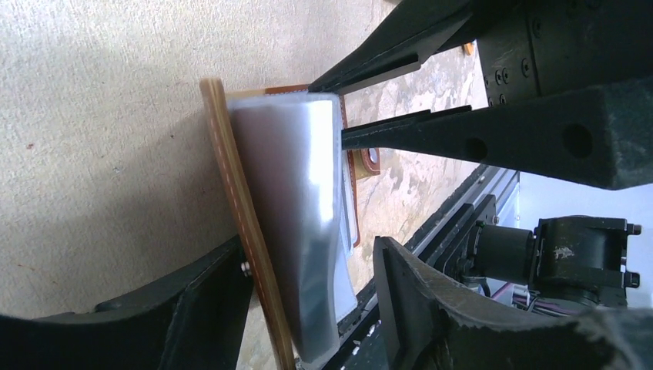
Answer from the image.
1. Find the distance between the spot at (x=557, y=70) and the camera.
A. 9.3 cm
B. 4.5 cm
A. 9.3 cm
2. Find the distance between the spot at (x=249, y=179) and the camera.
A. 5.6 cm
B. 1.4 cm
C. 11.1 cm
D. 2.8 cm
C. 11.1 cm
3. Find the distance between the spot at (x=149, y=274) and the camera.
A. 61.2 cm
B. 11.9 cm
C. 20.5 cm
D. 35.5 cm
B. 11.9 cm
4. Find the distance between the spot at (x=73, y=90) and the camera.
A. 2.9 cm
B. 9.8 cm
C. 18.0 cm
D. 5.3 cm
B. 9.8 cm
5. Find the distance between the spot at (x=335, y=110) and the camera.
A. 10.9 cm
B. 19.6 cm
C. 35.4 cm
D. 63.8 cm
A. 10.9 cm
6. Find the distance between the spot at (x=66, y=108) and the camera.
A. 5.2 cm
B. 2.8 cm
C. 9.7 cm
C. 9.7 cm
